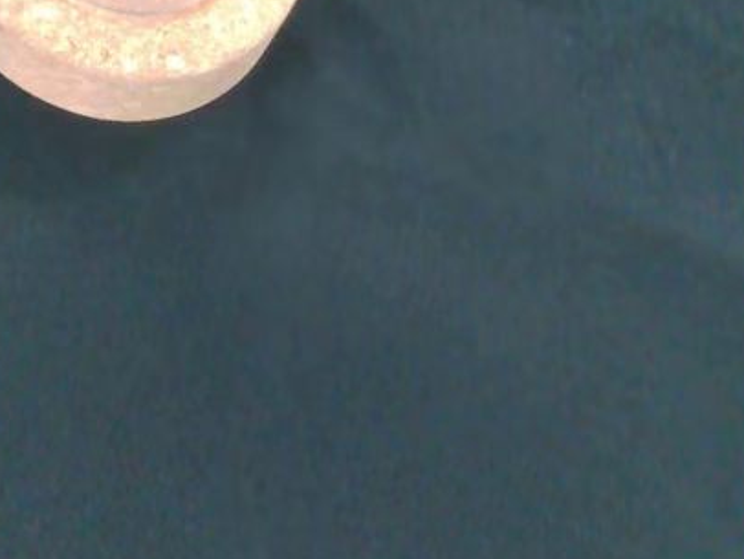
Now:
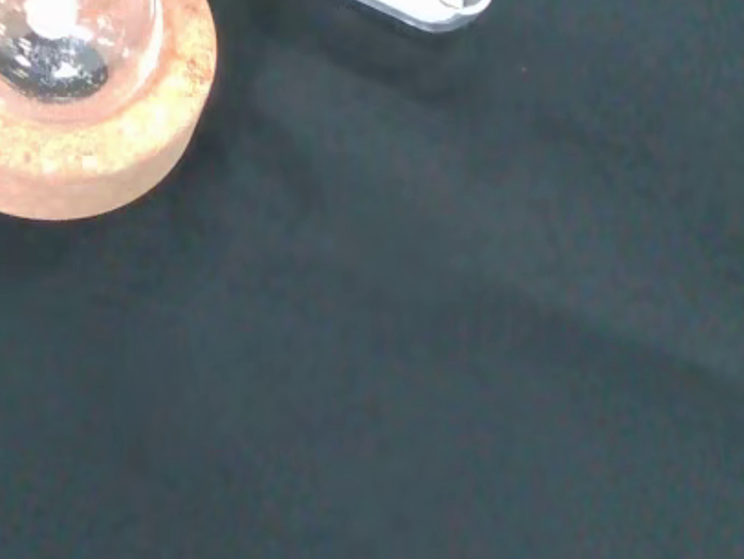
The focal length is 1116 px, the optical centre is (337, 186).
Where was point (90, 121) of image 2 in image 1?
[172, 14]
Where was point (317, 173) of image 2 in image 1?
[409, 76]
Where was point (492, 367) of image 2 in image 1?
[591, 294]
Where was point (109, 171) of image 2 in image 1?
[194, 72]
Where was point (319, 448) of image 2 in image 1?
[409, 378]
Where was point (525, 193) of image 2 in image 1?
[630, 104]
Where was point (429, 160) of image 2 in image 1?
[529, 64]
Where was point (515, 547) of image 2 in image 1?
[612, 486]
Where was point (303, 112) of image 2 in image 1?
[394, 7]
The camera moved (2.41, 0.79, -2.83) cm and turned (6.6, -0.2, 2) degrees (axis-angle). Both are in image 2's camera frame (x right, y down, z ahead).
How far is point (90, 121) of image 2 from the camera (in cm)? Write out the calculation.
In image 1: (172, 14)
Lens distortion: small
Corrected for the turn = (172, 14) rotated by (-6.6, 0.2, -2) degrees = (174, 150)
Disparity in x = 174 − 90 = 84 px
Pixels from centre = 174 − 337 = -163 px
Depth = (focal length × move right − pixels from centre × move ahead) / disparity = (1116 × 2.41 − (-163) × (-2.83)) / 84 = (2689.56 − 461.29) / 84 = 2228.27 / 84 = 26.5 cm
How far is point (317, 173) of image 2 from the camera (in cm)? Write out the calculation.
In image 1: (409, 76)
Lens distortion: small
Corrected for the turn = (409, 76) rotated by (-6.6, 0.2, -2) degrees = (411, 202)
Disparity in x = 411 − 317 = 94 px
Pixels from centre = 411 − 337 = 74 px
Depth = (focal length × move right − pixels from centre × move ahead) / disparity = (1116 × 2.41 − 74 × (-2.83)) / 94 = (2689.56 − (-209.42)) / 94 = 2898.98 / 94 = 30.8 cm
